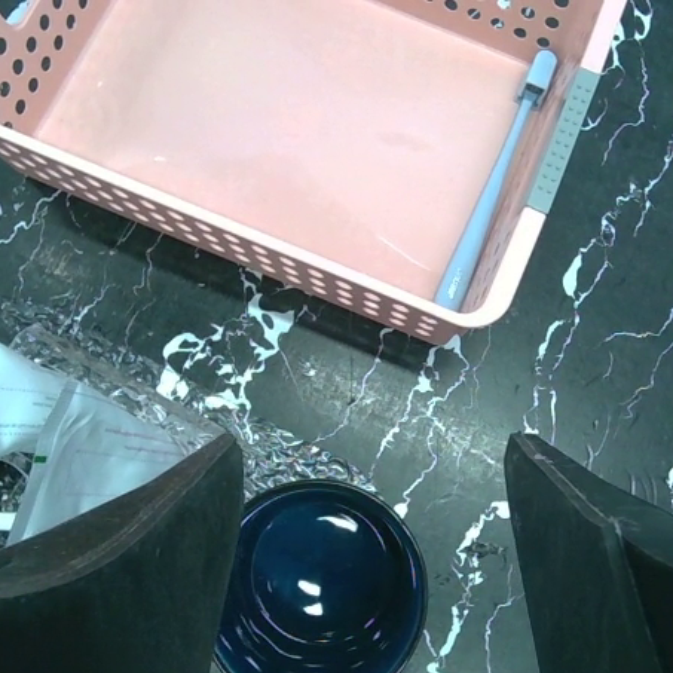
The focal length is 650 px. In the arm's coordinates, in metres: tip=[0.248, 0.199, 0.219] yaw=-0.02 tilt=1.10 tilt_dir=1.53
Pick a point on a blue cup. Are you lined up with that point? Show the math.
Blue cup: at (324, 615)
Where the gripper would land, going straight down: (351, 481)
Offset right in the picture ~ -0.014 m
Offset up in the picture ~ -0.067 m
Picture right, in the arm's axes = (cos(yaw), sin(yaw)) = (cos(-0.02), sin(-0.02)) = (1.000, -0.020)
Picture up, in the arm's axes = (-sin(yaw), cos(yaw)) = (0.020, 1.000)
Move = offset right * picture right + offset up * picture up = -0.014 * (1.000, -0.020) + (-0.067) * (0.020, 1.000) = (-0.015, -0.067) m
Target = tip + move = (0.248, 0.199) + (-0.015, -0.067) = (0.233, 0.132) m
Distance to move = sqrt((-0.015)**2 + (-0.067)**2) = 0.069 m
Lined up (within 0.02 m)? 0.069 >= 0.02, so no
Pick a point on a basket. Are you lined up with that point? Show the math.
Basket: at (284, 127)
Where the gripper would land, going straight down: (351, 481)
Offset right in the picture ~ -0.041 m
Offset up in the picture ~ 0.206 m
Picture right, in the arm's axes = (cos(yaw), sin(yaw)) = (cos(-0.02), sin(-0.02)) = (1.000, -0.020)
Picture up, in the arm's axes = (-sin(yaw), cos(yaw)) = (0.020, 1.000)
Move = offset right * picture right + offset up * picture up = -0.041 * (1.000, -0.020) + 0.206 * (0.020, 1.000) = (-0.037, 0.207) m
Target = tip + move = (0.248, 0.199) + (-0.037, 0.207) = (0.211, 0.406) m
Distance to move = sqrt((-0.037)**2 + 0.207**2) = 0.210 m
Lined up (within 0.02 m)? 0.210 >= 0.02, so no
